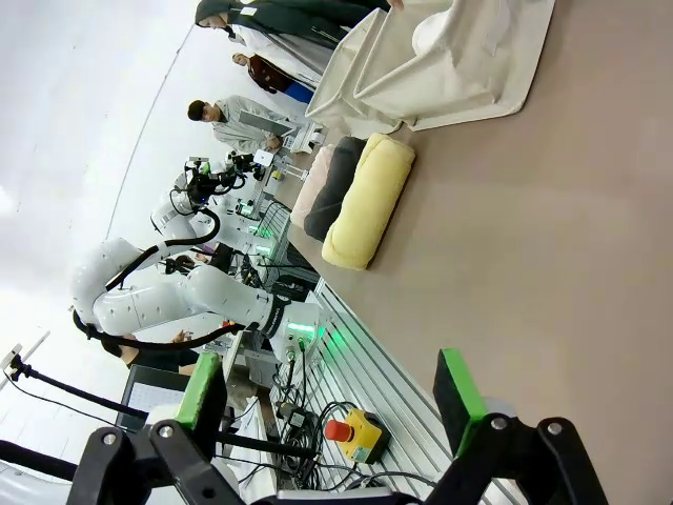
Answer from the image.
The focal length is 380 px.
position of the red stop button wrt camera, x forward, y right, z down, units cm?
(62.1, 2.7, 30.5)
